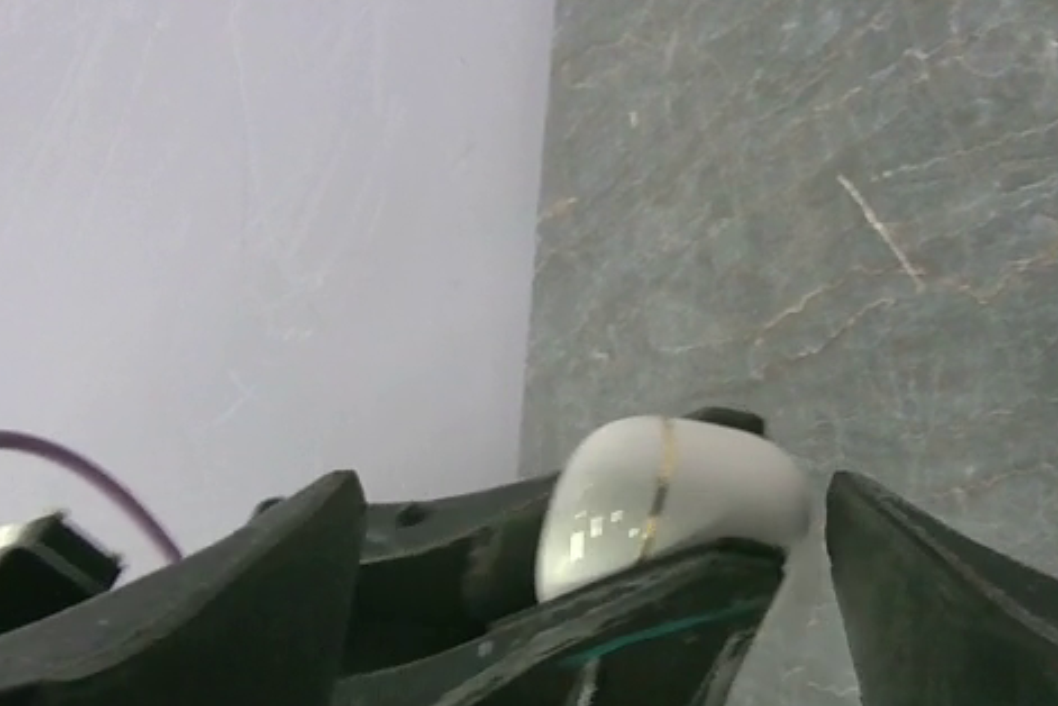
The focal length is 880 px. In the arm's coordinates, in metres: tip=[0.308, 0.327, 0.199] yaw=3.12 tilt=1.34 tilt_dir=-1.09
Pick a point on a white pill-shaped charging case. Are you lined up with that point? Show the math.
White pill-shaped charging case: pixel (652, 484)
Where the gripper would land if lowered straight down: (595, 490)
Gap right in the image ≈ 0.013 m
Gap up in the image ≈ 0.001 m
Image right, in the arm's axes = (cos(yaw), sin(yaw)) = (cos(3.12), sin(3.12)) = (-1.000, 0.022)
Image up, in the arm's axes = (-sin(yaw), cos(yaw)) = (-0.022, -1.000)
Move = gap right × image right + gap up × image up = 0.013 × (-1.000, 0.022) + 0.001 × (-0.022, -1.000) = (-0.013, -0.001) m
New position = tip + move = (0.308, 0.327) + (-0.013, -0.001) = (0.295, 0.326) m
Length of the move = √((-0.013)² + (-0.001)²) = 0.013 m
Lined up (within 0.02 m)? 0.013 < 0.02, so yes
